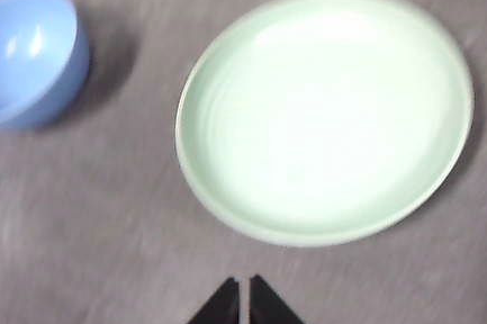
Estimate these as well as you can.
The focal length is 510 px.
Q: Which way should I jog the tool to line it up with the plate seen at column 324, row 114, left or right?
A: Right.
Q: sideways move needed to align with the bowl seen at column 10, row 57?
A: Left by 21.1 cm.
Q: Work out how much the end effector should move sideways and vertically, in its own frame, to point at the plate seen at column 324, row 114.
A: Right by 6.0 cm and down by 2.3 cm.
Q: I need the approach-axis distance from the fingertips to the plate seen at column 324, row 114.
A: 25.7 cm.
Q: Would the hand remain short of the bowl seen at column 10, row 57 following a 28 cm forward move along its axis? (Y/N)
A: Y.
